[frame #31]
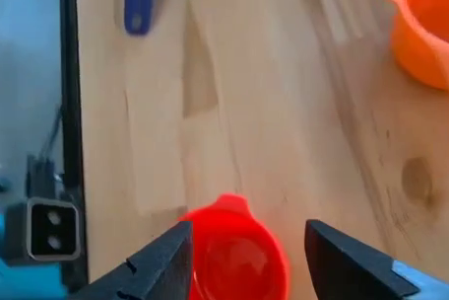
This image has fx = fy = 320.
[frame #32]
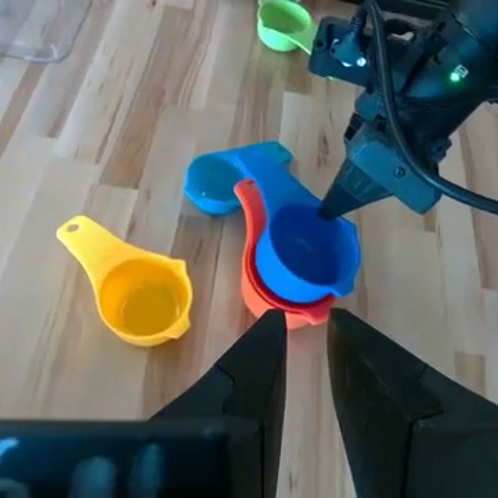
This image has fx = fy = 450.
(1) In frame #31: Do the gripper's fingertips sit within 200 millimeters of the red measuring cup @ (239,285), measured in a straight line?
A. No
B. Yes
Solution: B
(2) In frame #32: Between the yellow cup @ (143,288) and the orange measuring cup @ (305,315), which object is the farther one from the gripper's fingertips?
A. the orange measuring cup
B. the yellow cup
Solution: B
